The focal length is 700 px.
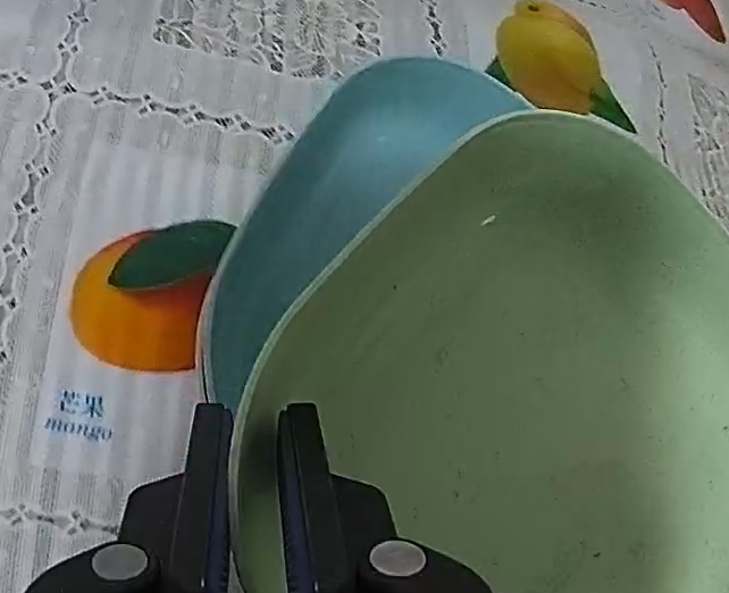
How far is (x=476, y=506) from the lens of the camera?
0.150 meters

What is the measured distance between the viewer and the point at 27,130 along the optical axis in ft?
0.575

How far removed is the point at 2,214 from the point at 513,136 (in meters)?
0.130

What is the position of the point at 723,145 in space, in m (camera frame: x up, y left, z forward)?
(0.071, -0.183, 0.312)

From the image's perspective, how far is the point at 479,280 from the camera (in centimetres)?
16.3

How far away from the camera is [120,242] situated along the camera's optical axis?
177 mm

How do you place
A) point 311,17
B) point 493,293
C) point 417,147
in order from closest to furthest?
point 493,293 → point 417,147 → point 311,17

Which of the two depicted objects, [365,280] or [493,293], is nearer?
[365,280]

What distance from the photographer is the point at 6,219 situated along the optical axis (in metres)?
0.165

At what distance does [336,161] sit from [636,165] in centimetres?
7.6

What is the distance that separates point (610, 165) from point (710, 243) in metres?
0.034

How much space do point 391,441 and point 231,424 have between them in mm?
47

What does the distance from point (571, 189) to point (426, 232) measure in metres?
0.043

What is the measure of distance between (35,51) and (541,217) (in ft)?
0.501

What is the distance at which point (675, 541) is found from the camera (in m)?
0.164

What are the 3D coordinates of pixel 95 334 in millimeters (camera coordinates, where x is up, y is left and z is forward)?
(-10, 67, 166)

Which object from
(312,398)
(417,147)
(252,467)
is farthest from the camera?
(417,147)

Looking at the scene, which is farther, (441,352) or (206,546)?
(441,352)

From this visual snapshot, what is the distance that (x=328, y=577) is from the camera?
3.04 inches

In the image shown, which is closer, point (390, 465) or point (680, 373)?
point (390, 465)

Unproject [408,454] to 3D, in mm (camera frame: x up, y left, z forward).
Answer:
(-34, -10, 146)

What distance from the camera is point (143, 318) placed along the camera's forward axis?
17.3cm

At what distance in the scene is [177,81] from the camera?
20.0cm
